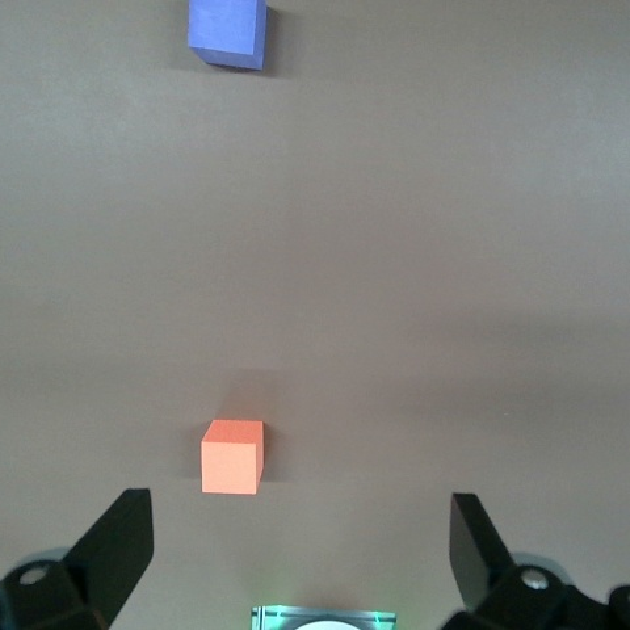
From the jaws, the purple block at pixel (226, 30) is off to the left as seen in the photo.
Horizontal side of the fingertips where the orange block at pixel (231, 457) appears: left
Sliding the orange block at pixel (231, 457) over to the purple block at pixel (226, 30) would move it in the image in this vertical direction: up.
